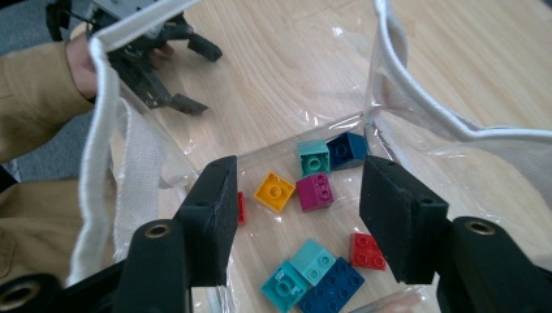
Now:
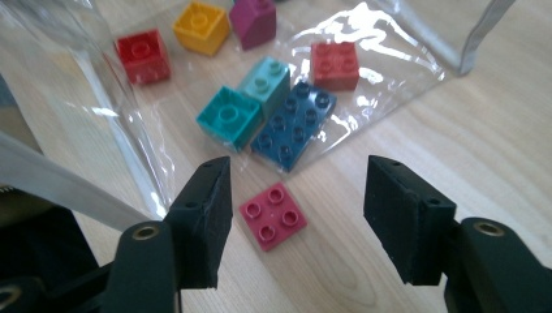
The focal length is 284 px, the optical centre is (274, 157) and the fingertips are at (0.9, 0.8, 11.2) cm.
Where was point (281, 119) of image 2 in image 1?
[323, 292]
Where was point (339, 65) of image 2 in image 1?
[372, 261]
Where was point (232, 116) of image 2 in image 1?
[286, 291]
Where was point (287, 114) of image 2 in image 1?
[327, 288]
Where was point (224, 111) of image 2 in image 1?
[281, 285]
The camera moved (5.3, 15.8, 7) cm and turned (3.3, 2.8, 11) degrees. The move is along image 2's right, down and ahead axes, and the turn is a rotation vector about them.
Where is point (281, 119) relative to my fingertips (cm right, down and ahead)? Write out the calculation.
Same point in image 1: (323, 292)
Lens distortion: small
Without the rotation = (323, 292) rotated by (-3.3, -2.8, -11) degrees = (337, 300)
Parallax in y = 300 - 119 = 181 px
Pixels from centre = 300 - 157 = 143 px
Depth = (focal length × move down - pixels from centre × move ahead) / parallax = (284 × 15.8 - 143 × 7) / 181 = (4487.2 - 1001) / 181 = 3486.2 / 181 = 19.3 cm
Right of the camera = (x - centre x) × depth / focal length = (281 - 274) × 19.3 / 284 = 0.5 cm
Down from the camera = (y - centre y) × depth / focal length = (119 - 157) × 19.3 / 284 = -2.6 cm
From the fingertips = (right, down, depth) - fingertips = (0.5, -2.6, 19.3) - (0.9, 0.8, 11.2) = (-0.4, -3.4, 8.1) cm
Between the fingers? no
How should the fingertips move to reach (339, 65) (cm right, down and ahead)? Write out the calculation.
Same point in image 1: (372, 261)
Lens distortion: small
Without the rotation = (372, 261) rotated by (-3.3, -2.8, -11) degrees = (378, 258)
Parallax in y = 258 - 65 = 193 px
Pixels from centre = 258 - 157 = 101 px
Depth = (focal length × move down - pixels from centre × move ahead) / parallax = (284 × 15.8 - 101 × 7) / 193 = (4487.2 - 707) / 193 = 3780.2 / 193 = 19.6 cm
Right of the camera = (x - centre x) × depth / focal length = (339 - 274) × 19.6 / 284 = 4.5 cm
Down from the camera = (y - centre y) × depth / focal length = (65 - 157) × 19.6 / 284 = -6.3 cm
From the fingertips = (right, down, depth) - fingertips = (4.5, -6.3, 19.6) - (0.9, 0.8, 11.2) = (3.6, -7.1, 8.4) cm
Between the fingers? no
